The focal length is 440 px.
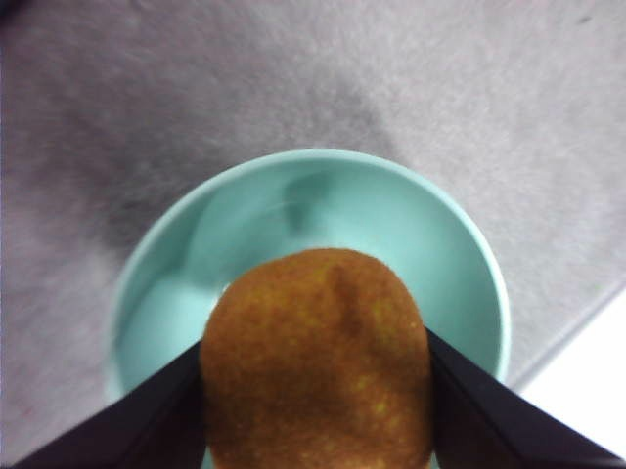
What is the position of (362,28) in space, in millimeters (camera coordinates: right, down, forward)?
(17, -83, 179)

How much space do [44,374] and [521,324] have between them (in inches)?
8.16

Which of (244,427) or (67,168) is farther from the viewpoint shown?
(67,168)

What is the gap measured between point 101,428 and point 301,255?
50mm

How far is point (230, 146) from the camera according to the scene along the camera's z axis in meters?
0.177

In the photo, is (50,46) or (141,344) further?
(50,46)

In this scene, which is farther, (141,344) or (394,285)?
(141,344)

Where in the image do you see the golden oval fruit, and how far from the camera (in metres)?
(319, 362), 0.085 metres

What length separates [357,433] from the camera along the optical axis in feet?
0.275

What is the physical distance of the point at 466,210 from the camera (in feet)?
0.642

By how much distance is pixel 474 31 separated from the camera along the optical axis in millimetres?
185

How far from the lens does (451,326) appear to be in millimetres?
157

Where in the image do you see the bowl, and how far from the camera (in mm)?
(293, 215), 176 mm

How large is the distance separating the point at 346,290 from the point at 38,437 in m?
0.169

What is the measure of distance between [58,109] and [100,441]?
13.8 centimetres

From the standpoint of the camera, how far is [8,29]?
16.1 cm

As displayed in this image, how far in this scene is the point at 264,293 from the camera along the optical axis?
92 mm

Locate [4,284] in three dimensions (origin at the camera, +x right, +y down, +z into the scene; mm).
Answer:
(-123, 19, 173)

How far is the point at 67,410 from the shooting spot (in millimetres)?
183
